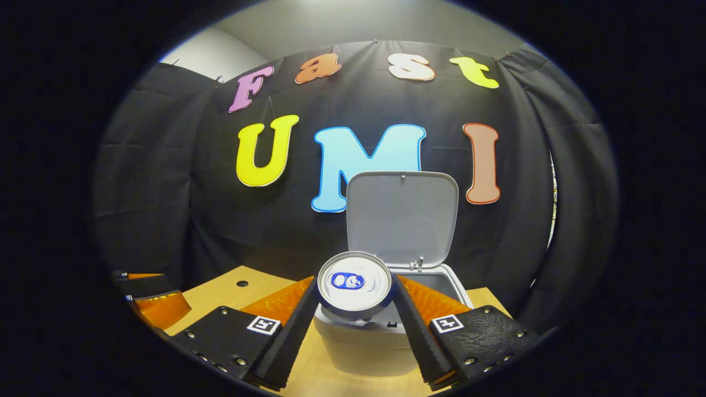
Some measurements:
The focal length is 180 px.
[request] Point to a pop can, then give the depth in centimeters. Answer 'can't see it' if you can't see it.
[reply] (354, 283), 12.6 cm
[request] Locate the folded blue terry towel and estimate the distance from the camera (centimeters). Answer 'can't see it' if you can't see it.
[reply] can't see it
